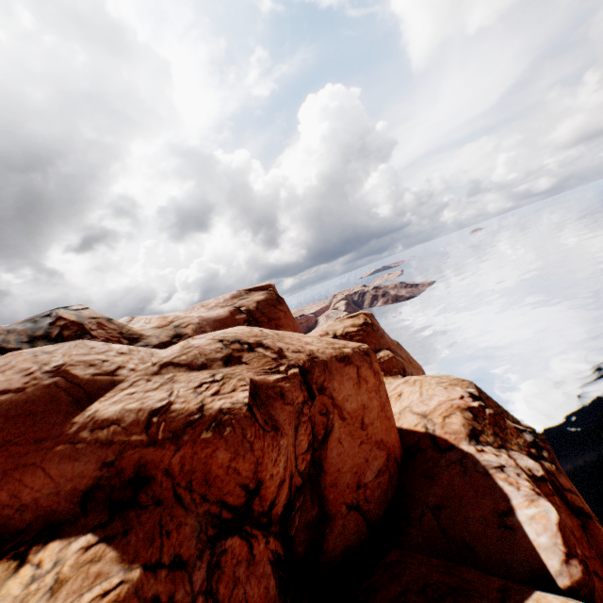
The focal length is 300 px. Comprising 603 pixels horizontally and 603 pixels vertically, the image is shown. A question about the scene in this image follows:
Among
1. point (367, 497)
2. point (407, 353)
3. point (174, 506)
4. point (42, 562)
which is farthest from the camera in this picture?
point (407, 353)

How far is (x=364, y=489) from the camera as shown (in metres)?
15.8

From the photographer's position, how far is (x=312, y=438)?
13.5 meters

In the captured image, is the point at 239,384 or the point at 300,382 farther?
the point at 300,382

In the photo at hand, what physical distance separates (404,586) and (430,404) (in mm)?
12580

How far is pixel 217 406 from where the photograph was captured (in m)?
11.2

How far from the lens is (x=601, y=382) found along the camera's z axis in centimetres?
3962

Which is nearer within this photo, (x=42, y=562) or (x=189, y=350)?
(x=42, y=562)

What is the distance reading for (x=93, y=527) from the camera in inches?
330

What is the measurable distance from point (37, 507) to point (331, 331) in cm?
3320

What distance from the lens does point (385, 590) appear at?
35.0ft

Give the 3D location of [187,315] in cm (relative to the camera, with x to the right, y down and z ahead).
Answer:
(-849, 102, 2255)

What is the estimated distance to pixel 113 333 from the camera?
53.5ft

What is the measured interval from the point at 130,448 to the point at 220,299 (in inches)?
637

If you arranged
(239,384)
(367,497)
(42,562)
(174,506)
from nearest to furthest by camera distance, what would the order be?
(42,562) < (174,506) < (239,384) < (367,497)

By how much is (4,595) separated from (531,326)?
7807 centimetres

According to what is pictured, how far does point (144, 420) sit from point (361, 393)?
11.7 meters

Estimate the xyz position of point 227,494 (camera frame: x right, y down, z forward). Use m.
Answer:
(-2.44, 6.36, 9.95)

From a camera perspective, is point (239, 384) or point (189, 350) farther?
point (189, 350)

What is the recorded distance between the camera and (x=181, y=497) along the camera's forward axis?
966 cm

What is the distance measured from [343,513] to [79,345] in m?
14.7

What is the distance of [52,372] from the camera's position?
11.8 meters

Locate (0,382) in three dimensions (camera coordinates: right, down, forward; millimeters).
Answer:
(-11225, 3004, 11242)
